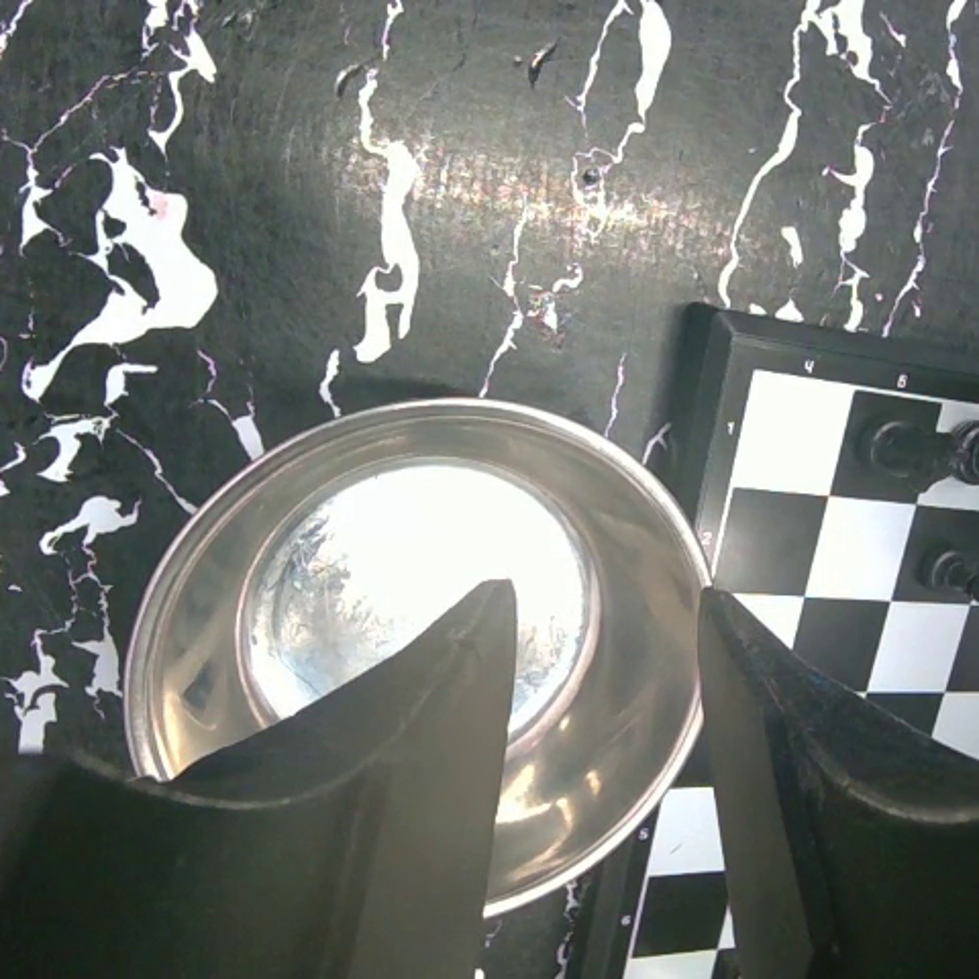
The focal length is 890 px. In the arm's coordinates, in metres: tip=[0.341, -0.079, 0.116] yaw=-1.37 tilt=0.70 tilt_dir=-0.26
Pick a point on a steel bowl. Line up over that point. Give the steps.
Steel bowl: pixel (184, 614)
Where the gripper would land: (486, 480)
Error right in the image: about -0.073 m
Error up in the image: about -0.020 m
Image right, in the arm's axes = (cos(yaw), sin(yaw)) = (cos(-1.37), sin(-1.37)) = (0.199, -0.980)
Image up, in the arm's axes = (-sin(yaw), cos(yaw)) = (0.980, 0.199)
Move = error right * image right + error up * image up = -0.073 * (0.199, -0.980) + (-0.020) * (0.980, 0.199) = (-0.034, 0.068) m
New position = tip + move = (0.341, -0.079) + (-0.034, 0.068) = (0.307, -0.011) m
Distance to move = sqrt((-0.034)^2 + 0.068^2) = 0.076 m
Already lined up (within 0.02 m)? 0.076 >= 0.02, so no
